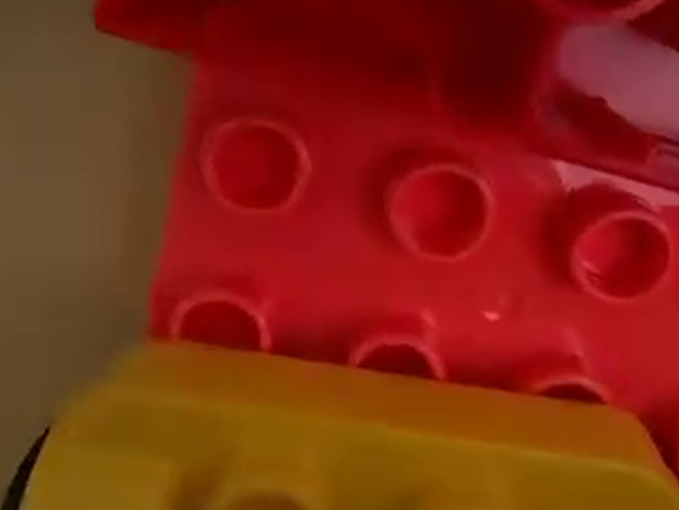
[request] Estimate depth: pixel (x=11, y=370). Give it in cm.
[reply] 10.0 centimeters
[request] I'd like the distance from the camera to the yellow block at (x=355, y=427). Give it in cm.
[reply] 6.6 centimeters
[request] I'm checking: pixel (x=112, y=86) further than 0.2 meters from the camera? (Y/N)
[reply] N
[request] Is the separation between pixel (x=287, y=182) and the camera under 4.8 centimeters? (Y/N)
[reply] N
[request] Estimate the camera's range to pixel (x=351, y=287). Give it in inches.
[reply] 3.0 inches
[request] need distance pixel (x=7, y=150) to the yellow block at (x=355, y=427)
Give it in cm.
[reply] 5.1 centimeters
